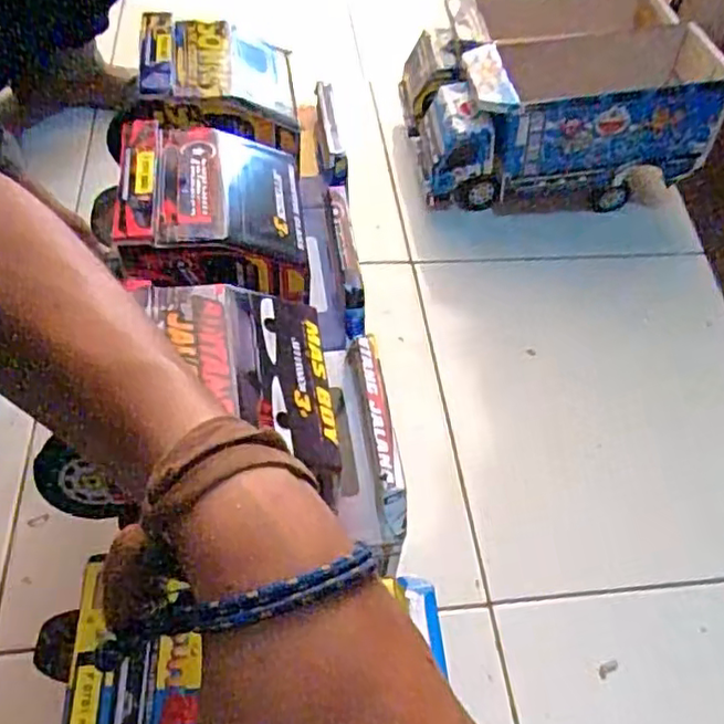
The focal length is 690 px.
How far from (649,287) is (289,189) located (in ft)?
1.880

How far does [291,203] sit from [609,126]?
1.645ft

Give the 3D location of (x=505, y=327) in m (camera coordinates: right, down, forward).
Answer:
(0.188, -0.046, 0.901)

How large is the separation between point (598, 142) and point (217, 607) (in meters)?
0.749

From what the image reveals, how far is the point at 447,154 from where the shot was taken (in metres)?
0.801

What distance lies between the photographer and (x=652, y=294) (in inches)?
32.57

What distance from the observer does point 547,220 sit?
2.848 feet

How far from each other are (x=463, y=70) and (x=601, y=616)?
597mm

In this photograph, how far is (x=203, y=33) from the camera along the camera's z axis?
1.504 ft

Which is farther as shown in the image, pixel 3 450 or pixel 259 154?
pixel 3 450

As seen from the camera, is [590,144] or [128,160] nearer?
[128,160]

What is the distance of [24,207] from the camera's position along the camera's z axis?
0.833 ft

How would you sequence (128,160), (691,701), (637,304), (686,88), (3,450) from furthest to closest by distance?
(637,304) > (686,88) > (3,450) > (691,701) > (128,160)

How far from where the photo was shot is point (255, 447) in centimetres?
18.9

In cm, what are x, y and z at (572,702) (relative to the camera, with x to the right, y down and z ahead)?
(16.4, 26.5, 55.4)

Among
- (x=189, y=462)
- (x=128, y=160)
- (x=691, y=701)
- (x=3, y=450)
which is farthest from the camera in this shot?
(x=3, y=450)

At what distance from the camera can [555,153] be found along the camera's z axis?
784 mm

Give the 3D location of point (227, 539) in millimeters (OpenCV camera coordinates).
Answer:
(-33, 43, 172)

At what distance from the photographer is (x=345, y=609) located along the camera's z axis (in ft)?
0.554

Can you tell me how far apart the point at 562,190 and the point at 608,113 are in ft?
0.382

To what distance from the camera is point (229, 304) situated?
332 millimetres

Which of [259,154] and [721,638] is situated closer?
[259,154]

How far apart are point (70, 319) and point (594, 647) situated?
518 mm
